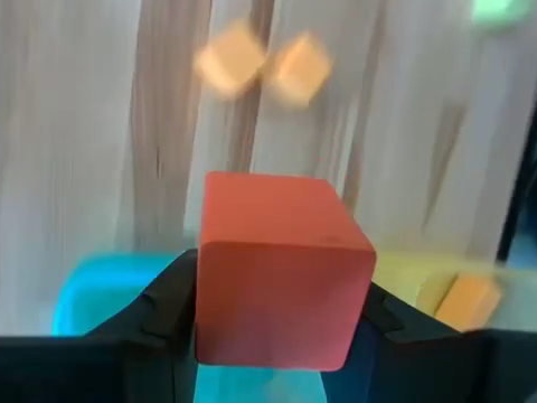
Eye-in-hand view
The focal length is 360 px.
Q1. Judging sizes from this photo as if everything were the same distance away, would you overestimate or underestimate the size of the cube at pixel 231,61 relative to the orange block at pixel 288,255?
A1. underestimate

Q2. Would a line sliding down from the top of the photo reach the orange block at pixel 288,255 before the cube at pixel 231,61?
A2. no

Q3. Raising the minimum range of a depth filter until one of the orange block at pixel 288,255 or the cube at pixel 231,61 is dropped, which goes first?
A3. the orange block

Q4. If you index the photo as a matrix with rows counted from the top, does the orange block at pixel 288,255 sit in a later row than the cube at pixel 231,61?
A4. yes

